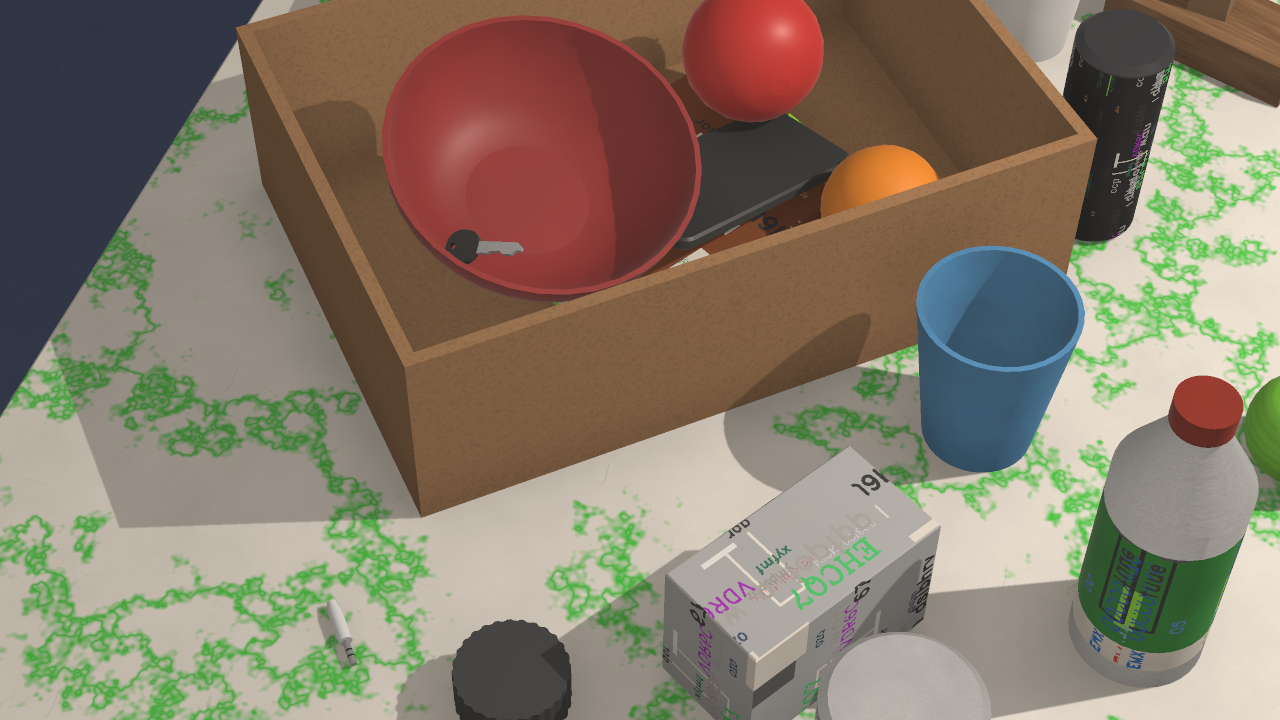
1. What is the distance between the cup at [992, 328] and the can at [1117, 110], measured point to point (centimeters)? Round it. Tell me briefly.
14 cm
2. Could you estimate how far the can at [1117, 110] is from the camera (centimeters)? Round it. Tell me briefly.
Approximately 120 cm.
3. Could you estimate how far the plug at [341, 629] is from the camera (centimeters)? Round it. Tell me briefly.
Depth: 110 cm.
